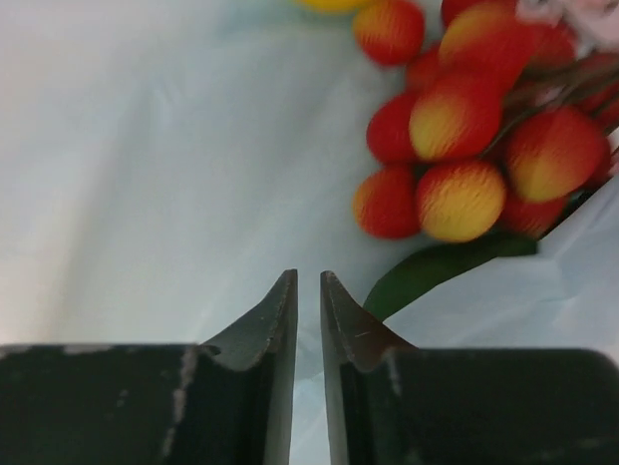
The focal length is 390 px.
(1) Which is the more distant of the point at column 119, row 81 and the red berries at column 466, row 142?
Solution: the point at column 119, row 81
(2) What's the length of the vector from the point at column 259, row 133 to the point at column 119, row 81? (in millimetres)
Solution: 87mm
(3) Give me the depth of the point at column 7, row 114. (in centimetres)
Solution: 22.2cm
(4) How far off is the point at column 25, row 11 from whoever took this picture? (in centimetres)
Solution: 22.6cm
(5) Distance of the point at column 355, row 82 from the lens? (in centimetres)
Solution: 23.3cm
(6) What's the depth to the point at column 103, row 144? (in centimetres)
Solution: 22.3cm
